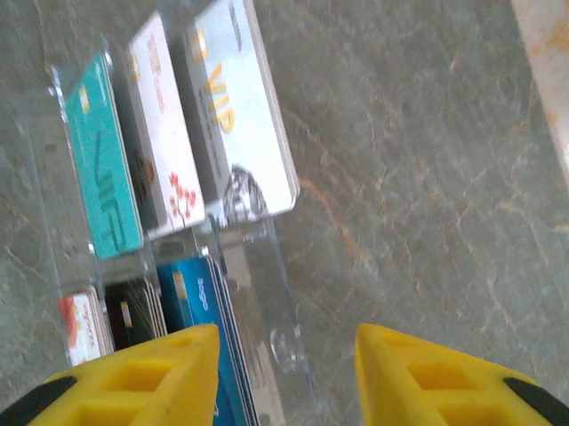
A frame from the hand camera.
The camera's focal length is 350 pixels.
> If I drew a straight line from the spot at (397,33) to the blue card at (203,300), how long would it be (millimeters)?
Approx. 279 millimeters.
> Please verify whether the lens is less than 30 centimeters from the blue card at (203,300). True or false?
True.
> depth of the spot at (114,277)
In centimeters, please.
Approx. 16.2 centimeters.
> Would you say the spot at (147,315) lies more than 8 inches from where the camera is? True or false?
False.
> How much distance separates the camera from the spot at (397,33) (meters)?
Approx. 0.297 meters.
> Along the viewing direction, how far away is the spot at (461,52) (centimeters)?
Approx. 31.8 centimeters.
